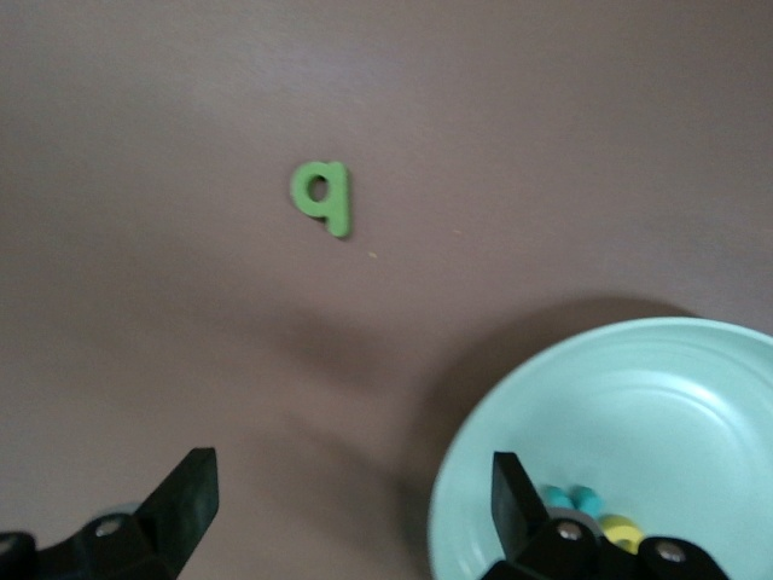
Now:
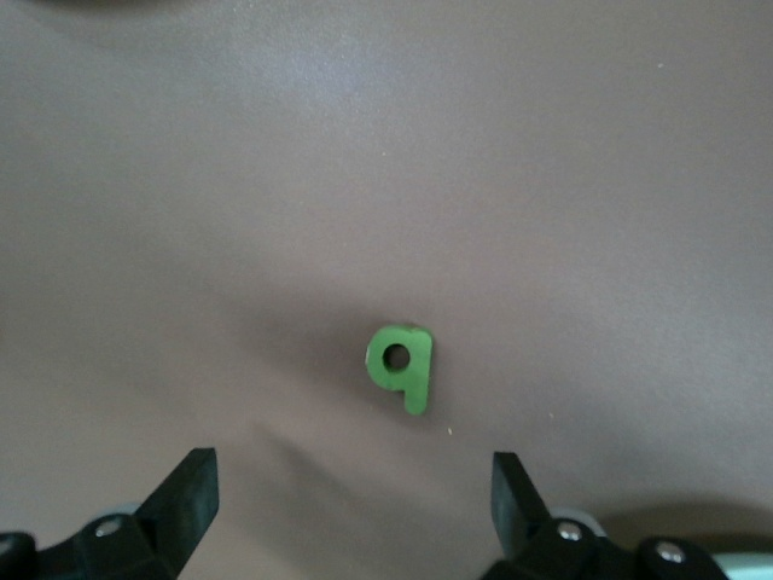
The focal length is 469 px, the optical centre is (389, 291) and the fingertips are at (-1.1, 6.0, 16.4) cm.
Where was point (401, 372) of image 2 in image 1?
[323, 200]
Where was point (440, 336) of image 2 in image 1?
[354, 168]
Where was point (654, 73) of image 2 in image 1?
out of view
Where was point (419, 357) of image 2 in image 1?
[337, 184]
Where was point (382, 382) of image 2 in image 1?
[308, 210]
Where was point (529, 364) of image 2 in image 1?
[431, 186]
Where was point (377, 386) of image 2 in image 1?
[304, 214]
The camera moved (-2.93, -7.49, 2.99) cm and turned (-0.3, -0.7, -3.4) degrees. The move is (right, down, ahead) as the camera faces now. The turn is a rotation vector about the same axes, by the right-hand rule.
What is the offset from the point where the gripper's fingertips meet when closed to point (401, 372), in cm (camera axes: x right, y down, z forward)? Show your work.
Same point in image 1: (323, 200)
Lens distortion: small
Corrected for the turn = (323, 200) rotated by (0.3, 0.7, 3.4) degrees = (334, 194)
Shift in y = 194 - 372 = -178 px
Pixels from centre = 194 - 291 = -97 px
Depth = (focal length * move down - pixels from centre * move ahead) / shift = (469 * (-7.49) - (-97) * 2.99) / (-178) = (-3512.81 - (-290.03)) / (-178) = -3222.78 / (-178) = 18.1 cm
Right of the camera = (x - centre x) * depth / focal length = (401 - 389) * 18.1 / 469 = 0.5 cm
Down from the camera = (y - centre y) * depth / focal length = (372 - 291) * 18.1 / 469 = 3.1 cm
From the fingertips = (right, down, depth) - fingertips = (0.5, 3.1, 18.1) - (-1.1, 6.0, 16.4) = (1.6, -2.9, 1.7) cm
Is that point where the fingertips would close? no
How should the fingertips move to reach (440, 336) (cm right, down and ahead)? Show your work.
Same point in image 1: (354, 168)
Lens distortion: small
Corrected for the turn = (354, 168) rotated by (0.3, 0.7, 3.4) degrees = (367, 164)
Shift in y = 164 - 336 = -172 px
Pixels from centre = 164 - 291 = -127 px
Depth = (focal length * move down - pixels from centre * move ahead) / shift = (469 * (-7.49) - (-127) * 2.99) / (-172) = (-3512.81 - (-379.73)) / (-172) = -3133.08 / (-172) = 18.2 cm
Right of the camera = (x - centre x) * depth / focal length = (440 - 389) * 18.2 / 469 = 2.0 cm
Down from the camera = (y - centre y) * depth / focal length = (336 - 291) * 18.2 / 469 = 1.7 cm
From the fingertips = (right, down, depth) - fingertips = (2.0, 1.7, 18.2) - (-1.1, 6.0, 16.4) = (3.1, -4.3, 1.8) cm
Is that point where the fingertips would close? no
